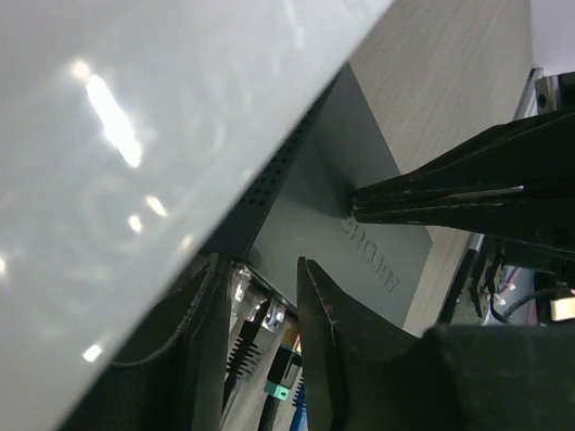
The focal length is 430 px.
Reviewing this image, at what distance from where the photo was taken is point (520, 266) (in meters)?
0.51

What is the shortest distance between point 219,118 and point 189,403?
0.12 metres

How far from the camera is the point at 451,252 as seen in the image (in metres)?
0.42

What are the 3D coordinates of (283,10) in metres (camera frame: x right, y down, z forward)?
(-0.002, -0.089, 0.184)

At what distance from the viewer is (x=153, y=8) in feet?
0.44

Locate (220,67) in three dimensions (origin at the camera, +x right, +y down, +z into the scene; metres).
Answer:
(-0.025, -0.056, 0.160)

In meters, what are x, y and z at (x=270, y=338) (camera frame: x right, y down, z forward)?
(-0.007, 0.051, 0.179)

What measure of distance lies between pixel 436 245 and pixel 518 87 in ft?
1.03

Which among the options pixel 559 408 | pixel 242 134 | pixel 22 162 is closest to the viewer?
pixel 559 408

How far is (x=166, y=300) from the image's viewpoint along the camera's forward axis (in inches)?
3.89

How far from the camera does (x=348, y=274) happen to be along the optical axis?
208 mm

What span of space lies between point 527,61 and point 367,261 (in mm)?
523

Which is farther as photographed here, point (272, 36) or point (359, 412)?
point (272, 36)

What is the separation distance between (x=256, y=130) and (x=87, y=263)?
89mm

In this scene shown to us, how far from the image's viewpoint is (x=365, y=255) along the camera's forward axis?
219 millimetres

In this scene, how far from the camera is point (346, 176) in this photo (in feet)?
0.64

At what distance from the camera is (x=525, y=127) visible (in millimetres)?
179

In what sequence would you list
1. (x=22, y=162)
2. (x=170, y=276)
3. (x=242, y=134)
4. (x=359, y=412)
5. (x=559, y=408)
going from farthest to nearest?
(x=242, y=134) → (x=170, y=276) → (x=22, y=162) → (x=359, y=412) → (x=559, y=408)

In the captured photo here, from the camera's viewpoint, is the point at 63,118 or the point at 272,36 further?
the point at 272,36

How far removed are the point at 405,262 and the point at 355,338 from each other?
192mm

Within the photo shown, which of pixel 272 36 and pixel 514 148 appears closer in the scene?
pixel 514 148

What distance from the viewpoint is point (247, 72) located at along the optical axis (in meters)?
0.17

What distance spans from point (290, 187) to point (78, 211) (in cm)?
7.5
